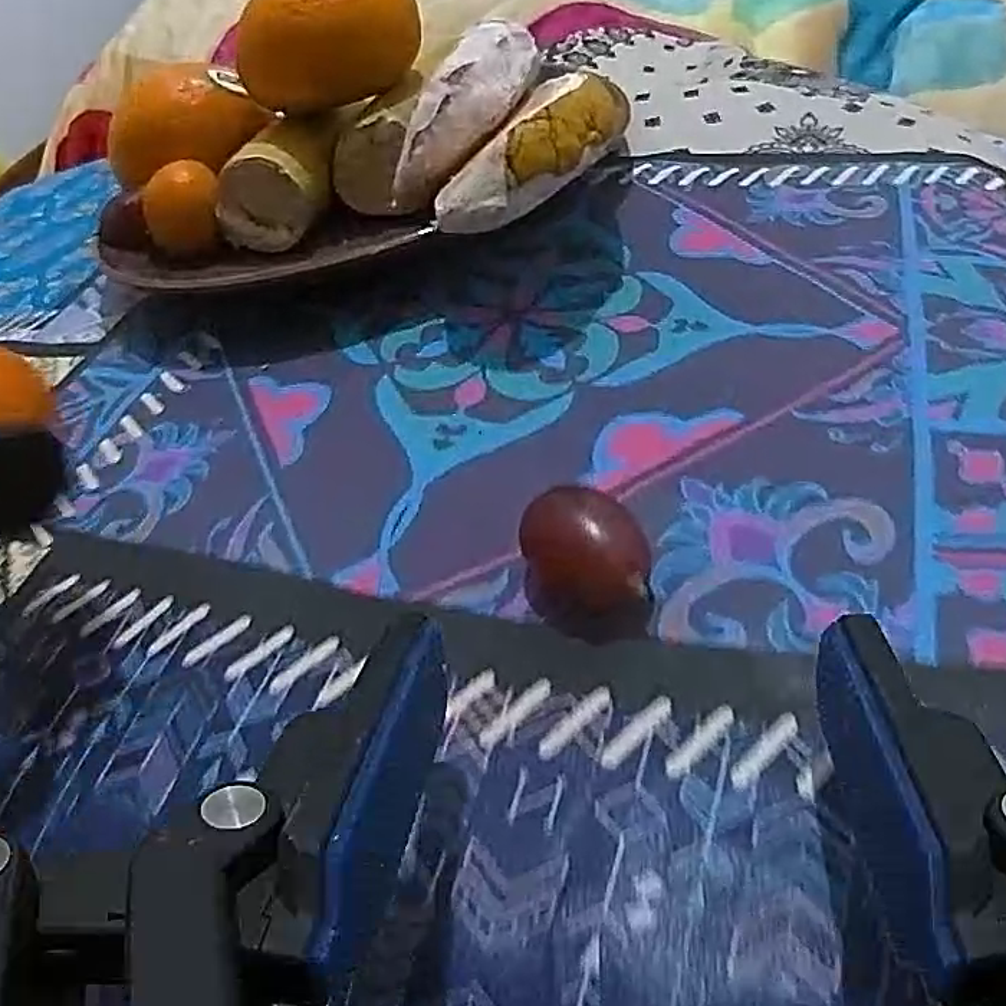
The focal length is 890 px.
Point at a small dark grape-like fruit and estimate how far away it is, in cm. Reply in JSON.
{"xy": [582, 543], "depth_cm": 14.9}
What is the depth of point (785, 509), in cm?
16.9
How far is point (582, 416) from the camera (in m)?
0.197
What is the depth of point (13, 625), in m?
0.156
